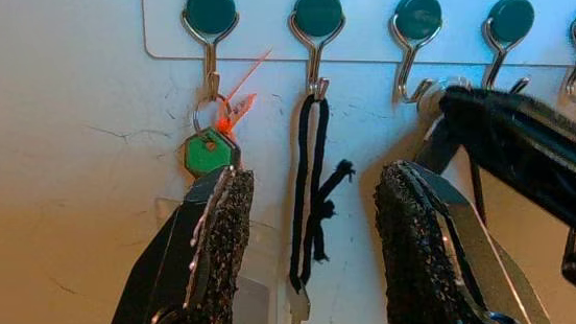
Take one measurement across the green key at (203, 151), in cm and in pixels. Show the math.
Real span ≈ 1.7 cm
Edge pixels: (184, 157), (234, 143)
Span in pixels = √((234 − 184)² + (157 − 143)²) = 52 px
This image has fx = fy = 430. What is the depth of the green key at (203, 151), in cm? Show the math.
Distance from the camera = focal length × real span / span in pixels = 430 × 1.7 / 52 = 14.1 cm
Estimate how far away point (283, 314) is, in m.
0.162
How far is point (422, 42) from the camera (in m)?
0.137
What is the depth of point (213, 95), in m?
0.136
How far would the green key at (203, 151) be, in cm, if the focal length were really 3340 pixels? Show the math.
Distance from the camera = focal length × real span / span in pixels = 3340 × 1.7 / 52 = 109.2 cm
